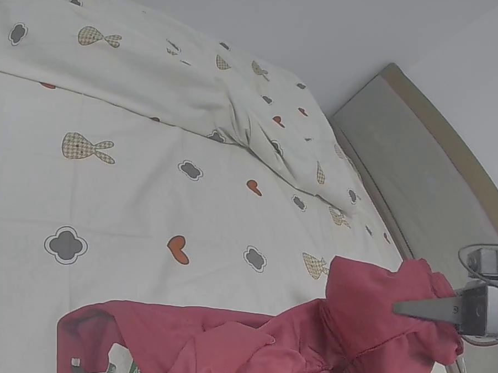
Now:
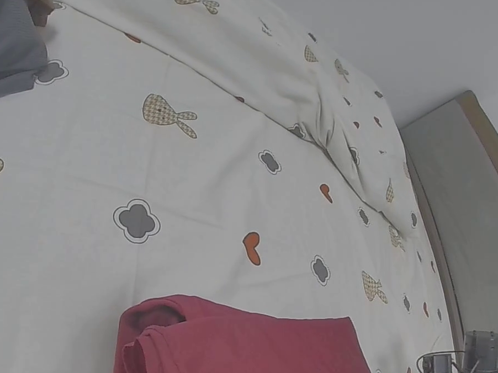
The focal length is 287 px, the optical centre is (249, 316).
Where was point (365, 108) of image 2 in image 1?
[288, 102]
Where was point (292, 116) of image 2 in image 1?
[208, 123]
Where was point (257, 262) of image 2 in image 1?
[185, 262]
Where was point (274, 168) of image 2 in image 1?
[195, 175]
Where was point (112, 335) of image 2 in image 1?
[52, 344]
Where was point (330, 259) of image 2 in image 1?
[264, 247]
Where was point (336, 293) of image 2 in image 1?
[275, 277]
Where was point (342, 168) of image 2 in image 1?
[268, 161]
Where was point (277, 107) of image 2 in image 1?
[192, 119]
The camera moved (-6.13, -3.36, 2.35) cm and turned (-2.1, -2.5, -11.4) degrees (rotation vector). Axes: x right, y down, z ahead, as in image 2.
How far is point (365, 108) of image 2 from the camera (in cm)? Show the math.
In image 1: (288, 102)
Lens distortion: too large to triangulate
Depth ≈ 74.2 cm
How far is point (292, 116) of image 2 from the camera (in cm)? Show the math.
In image 1: (208, 123)
Lens distortion: too large to triangulate
Depth ≈ 47.9 cm
